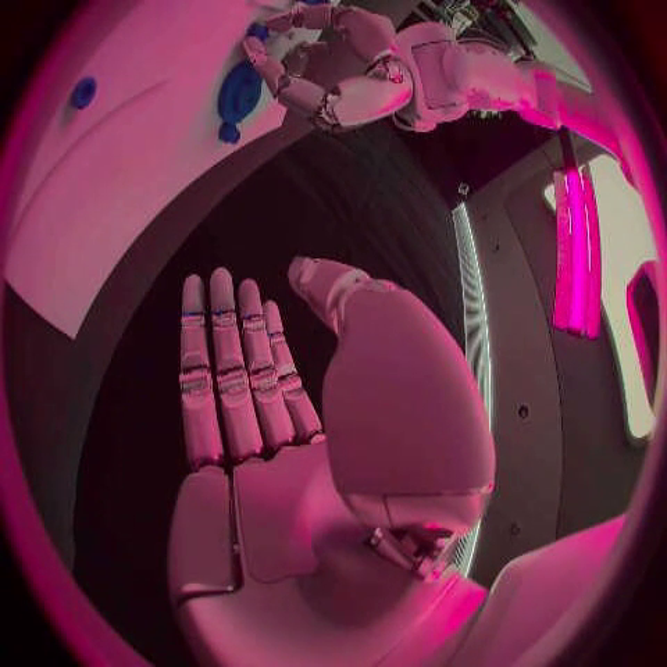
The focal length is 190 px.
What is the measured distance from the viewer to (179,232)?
19.7 centimetres

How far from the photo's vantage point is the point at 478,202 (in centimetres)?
188.8

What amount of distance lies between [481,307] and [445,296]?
629mm

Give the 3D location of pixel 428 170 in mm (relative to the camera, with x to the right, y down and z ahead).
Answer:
(1383, -1820, 2045)

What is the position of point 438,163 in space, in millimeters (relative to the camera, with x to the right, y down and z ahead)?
(1489, -1860, 1926)

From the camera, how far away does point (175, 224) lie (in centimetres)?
18.1

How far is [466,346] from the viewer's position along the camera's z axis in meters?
1.726

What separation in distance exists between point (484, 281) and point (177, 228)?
98.27 inches

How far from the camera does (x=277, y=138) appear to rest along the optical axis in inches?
11.76

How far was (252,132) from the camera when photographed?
7.83 inches

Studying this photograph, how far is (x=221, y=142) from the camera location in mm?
158

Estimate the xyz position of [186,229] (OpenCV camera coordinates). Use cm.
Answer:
(-20.7, -11.8, 20.9)

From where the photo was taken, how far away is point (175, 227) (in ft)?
0.602

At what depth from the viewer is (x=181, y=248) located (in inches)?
8.23
